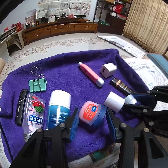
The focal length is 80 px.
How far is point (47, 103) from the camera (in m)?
0.13
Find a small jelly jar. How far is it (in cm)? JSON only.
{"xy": [92, 114], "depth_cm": 10.1}
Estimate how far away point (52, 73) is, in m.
0.18
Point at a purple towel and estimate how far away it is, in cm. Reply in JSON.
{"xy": [68, 72], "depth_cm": 18.5}
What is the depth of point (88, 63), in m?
0.22
